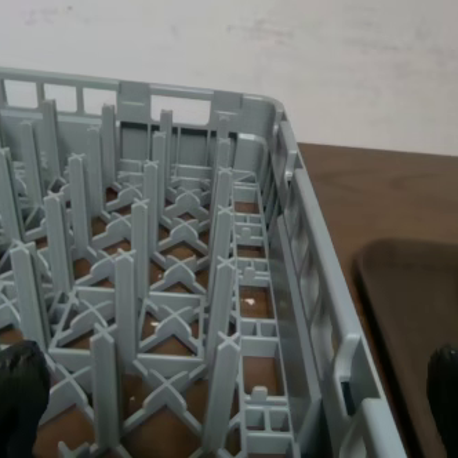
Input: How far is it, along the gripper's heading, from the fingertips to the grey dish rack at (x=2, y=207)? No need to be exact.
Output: about 24cm
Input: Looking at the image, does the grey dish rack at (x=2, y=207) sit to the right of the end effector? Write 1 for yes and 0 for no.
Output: 0
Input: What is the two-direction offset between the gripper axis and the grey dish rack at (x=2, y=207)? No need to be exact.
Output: left: 18cm, down: 8cm
